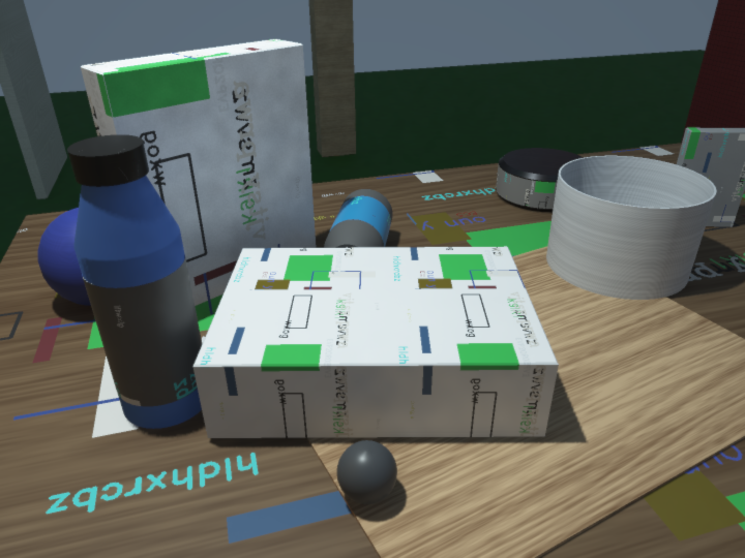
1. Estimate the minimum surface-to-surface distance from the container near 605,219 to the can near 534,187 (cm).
5
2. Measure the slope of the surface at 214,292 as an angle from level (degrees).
90
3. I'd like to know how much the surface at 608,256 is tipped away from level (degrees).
89
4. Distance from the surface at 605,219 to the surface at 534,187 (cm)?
15
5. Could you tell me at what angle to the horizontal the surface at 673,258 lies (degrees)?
89
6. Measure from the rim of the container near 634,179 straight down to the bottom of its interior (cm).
6
